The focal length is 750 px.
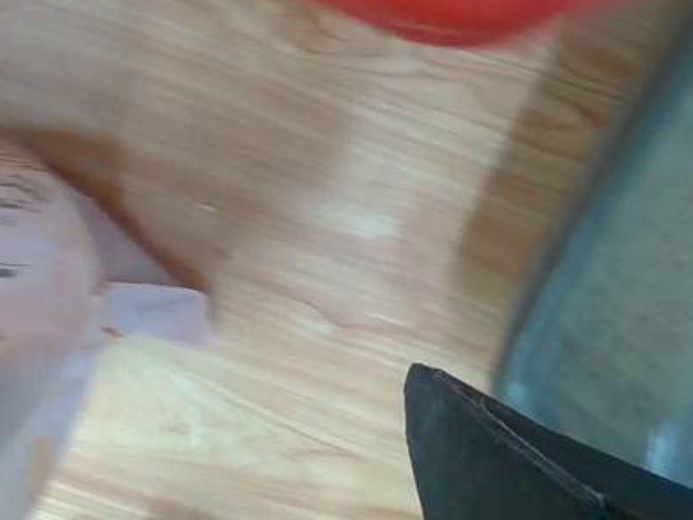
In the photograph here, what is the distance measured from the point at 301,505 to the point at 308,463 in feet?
0.08

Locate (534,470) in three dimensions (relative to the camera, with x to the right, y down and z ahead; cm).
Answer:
(2.2, 2.6, 9.7)

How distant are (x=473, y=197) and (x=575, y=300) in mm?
77

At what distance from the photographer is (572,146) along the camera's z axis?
0.33 meters

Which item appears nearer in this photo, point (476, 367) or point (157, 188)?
point (157, 188)

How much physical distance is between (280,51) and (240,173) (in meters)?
0.05

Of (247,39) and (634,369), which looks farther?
(247,39)

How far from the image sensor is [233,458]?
35.5cm

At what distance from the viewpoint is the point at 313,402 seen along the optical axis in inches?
13.77

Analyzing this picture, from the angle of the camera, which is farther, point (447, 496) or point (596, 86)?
point (596, 86)

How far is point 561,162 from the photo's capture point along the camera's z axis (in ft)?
1.07

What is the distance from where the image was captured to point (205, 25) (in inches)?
11.62

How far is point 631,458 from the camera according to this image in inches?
9.42

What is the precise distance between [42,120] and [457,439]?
24.3 centimetres

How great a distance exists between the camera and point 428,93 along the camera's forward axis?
1.028ft

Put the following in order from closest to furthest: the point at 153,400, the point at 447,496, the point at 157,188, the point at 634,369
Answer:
the point at 447,496 → the point at 634,369 → the point at 157,188 → the point at 153,400

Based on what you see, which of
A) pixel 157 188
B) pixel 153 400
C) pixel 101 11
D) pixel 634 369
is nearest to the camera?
pixel 634 369

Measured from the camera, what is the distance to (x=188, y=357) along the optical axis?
1.104 feet

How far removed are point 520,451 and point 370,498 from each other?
0.28m

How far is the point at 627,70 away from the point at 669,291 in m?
0.12

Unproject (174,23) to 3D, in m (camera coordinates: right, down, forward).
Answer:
(-0.069, -0.094, 0.294)

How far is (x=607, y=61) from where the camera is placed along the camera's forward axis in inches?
12.48

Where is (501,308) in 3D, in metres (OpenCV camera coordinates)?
(0.065, 0.022, 0.344)
